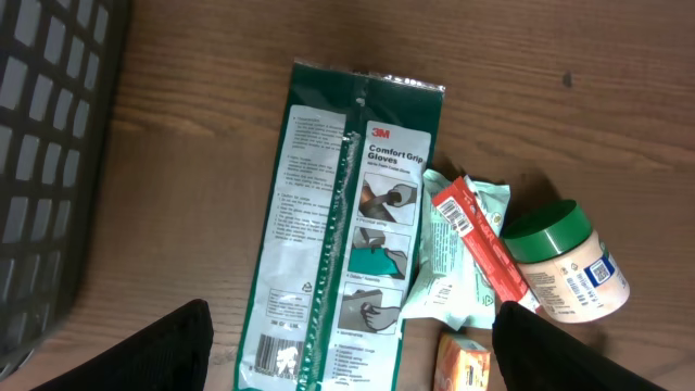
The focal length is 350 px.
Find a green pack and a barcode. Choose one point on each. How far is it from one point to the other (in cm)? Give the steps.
Green pack: at (321, 337), depth ≈ 29.1 cm
Barcode: at (278, 352), depth ≈ 28.7 cm
Difference across the image ≈ 3.7 cm
Depth difference = 29.1 - 28.7 = 0.4 cm
Total distance = √(difference across the image² + depth difference²) = √(3.7² + 0.4²) = 3.7 cm
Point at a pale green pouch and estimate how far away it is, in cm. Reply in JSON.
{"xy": [452, 293], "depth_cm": 28.8}
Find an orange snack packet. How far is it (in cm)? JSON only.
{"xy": [462, 373], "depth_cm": 26.4}
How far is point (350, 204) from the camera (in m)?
0.30
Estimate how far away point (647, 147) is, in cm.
35.0
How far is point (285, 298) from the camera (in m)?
0.29
